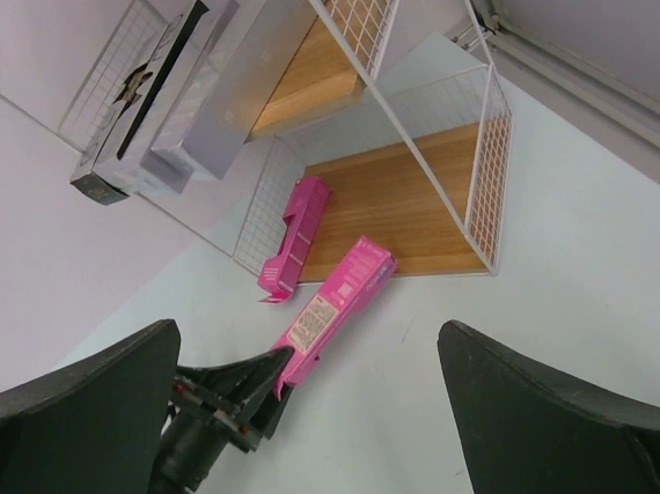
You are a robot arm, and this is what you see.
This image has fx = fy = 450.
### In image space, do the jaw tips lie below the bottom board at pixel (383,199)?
Yes.

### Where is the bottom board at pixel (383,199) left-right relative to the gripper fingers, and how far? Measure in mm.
Maybe 88 millimetres right.

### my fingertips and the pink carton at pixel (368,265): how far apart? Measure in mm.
The fingertips are 289 millimetres from the pink carton at pixel (368,265).

